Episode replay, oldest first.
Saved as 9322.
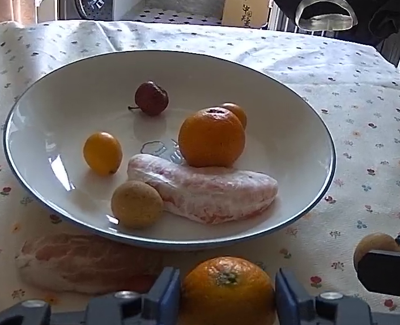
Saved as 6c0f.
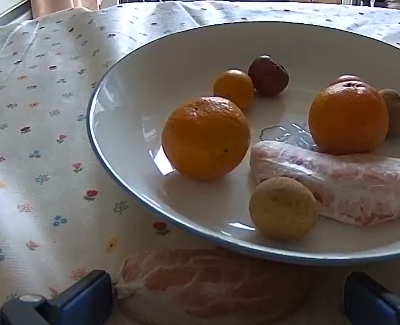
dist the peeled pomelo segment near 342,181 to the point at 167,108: 0.11 meters
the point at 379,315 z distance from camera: 0.10 meters
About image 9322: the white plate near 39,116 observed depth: 0.26 meters
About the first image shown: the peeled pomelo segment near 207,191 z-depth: 0.23 meters
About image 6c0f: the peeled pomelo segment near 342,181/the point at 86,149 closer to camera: the peeled pomelo segment near 342,181
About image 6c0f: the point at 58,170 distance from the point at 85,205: 0.03 meters
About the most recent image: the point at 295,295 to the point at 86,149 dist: 0.14 meters
